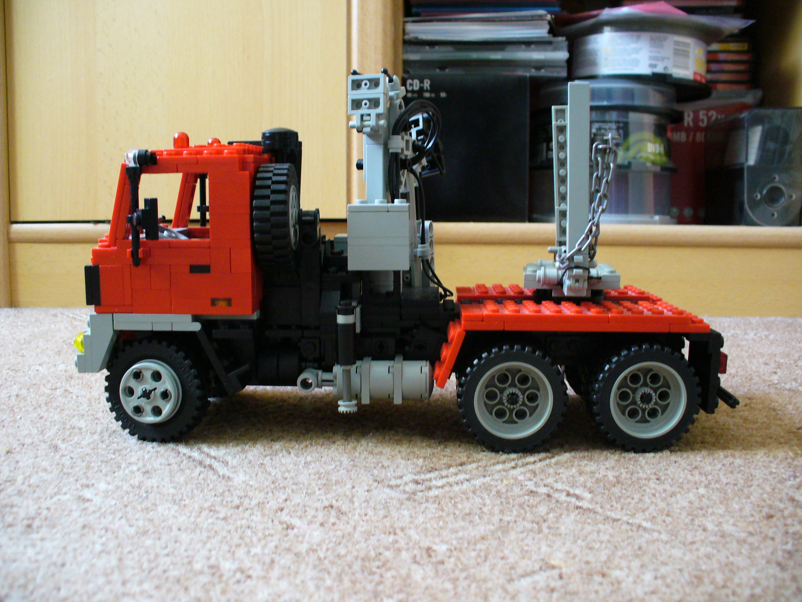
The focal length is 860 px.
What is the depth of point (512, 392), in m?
0.335
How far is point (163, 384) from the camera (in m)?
0.345
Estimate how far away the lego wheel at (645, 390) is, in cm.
34.0
